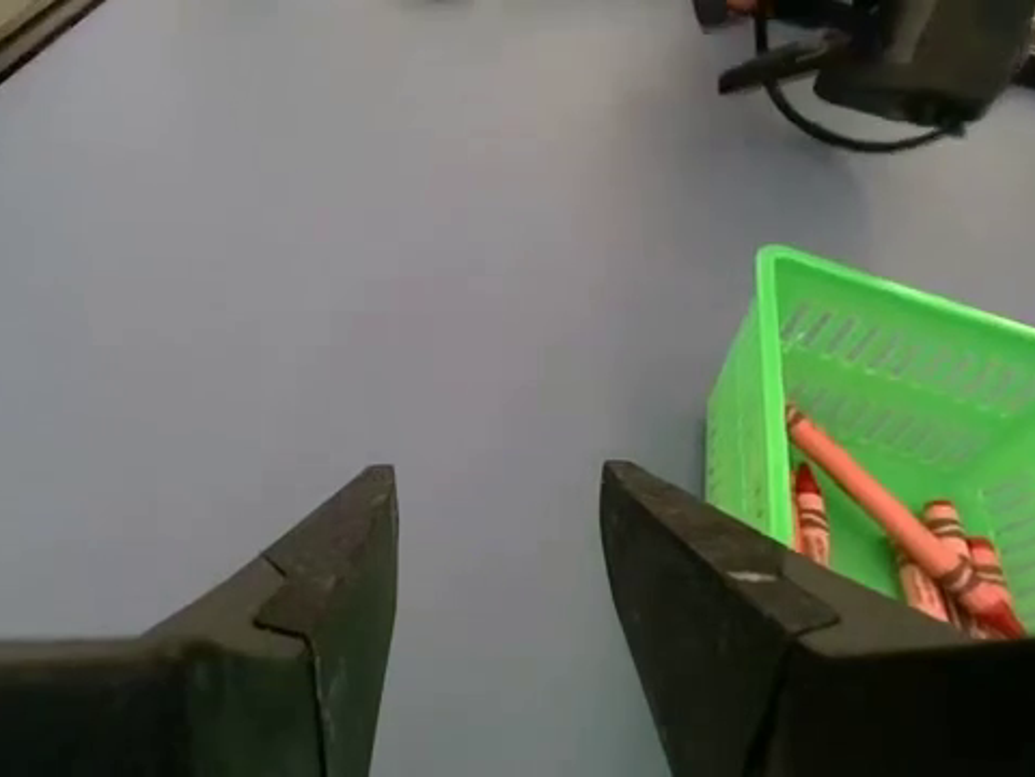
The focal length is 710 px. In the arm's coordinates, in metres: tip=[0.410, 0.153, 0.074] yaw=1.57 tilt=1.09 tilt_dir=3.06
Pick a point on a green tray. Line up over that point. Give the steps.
Green tray: at (951, 411)
Going straight down, the gripper lands at: (425, 680)
Gap right in the picture ≈ 0.158 m
Gap up in the picture ≈ 0.078 m
Picture right, in the arm's axes = (cos(yaw), sin(yaw)) = (cos(1.57), sin(1.57)) = (0.001, 1.000)
Picture up, in the arm's axes = (-sin(yaw), cos(yaw)) = (-1.000, 0.001)
Move = gap right * picture right + gap up * picture up = 0.158 * (0.001, 1.000) + 0.078 * (-1.000, 0.001) = (-0.078, 0.158) m
Goal = tip + move = (0.410, 0.153) + (-0.078, 0.158) = (0.332, 0.311) m
Length of the move = sqrt((-0.078)^2 + 0.158^2) = 0.176 m
Already lined up (within 0.02 m)? 0.176 >= 0.02, so no
